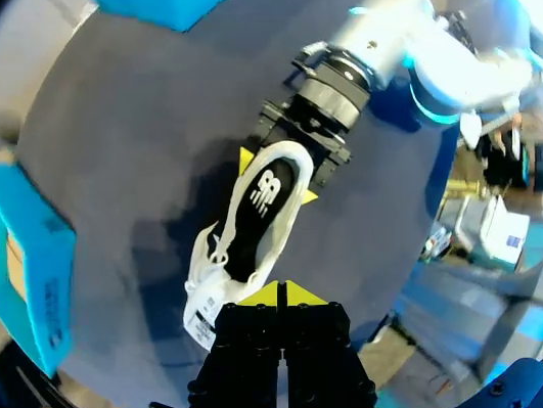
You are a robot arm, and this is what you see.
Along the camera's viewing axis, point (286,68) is 31.3cm out.
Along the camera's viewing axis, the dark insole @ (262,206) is 28.9cm out.
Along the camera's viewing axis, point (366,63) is 18.8cm out.
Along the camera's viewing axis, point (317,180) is 27.5cm out.
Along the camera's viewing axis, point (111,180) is 28.2cm out.
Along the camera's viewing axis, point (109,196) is 28.4cm out.
